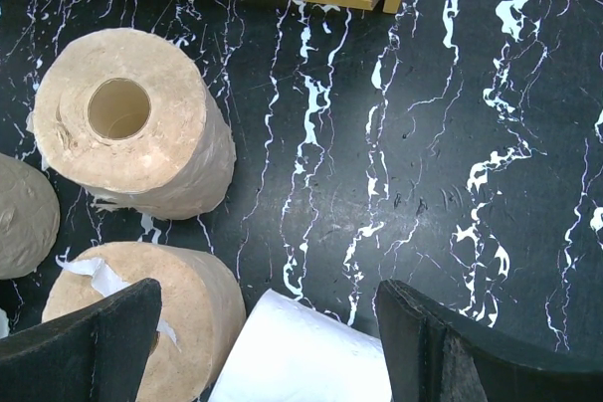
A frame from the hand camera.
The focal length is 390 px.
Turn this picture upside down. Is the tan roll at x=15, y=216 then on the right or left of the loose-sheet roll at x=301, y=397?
Right.

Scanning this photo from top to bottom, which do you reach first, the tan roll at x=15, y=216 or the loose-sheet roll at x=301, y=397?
The tan roll.

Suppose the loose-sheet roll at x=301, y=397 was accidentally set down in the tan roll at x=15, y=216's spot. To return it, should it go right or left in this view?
Right.

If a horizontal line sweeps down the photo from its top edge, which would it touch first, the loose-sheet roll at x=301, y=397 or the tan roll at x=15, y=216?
The tan roll.

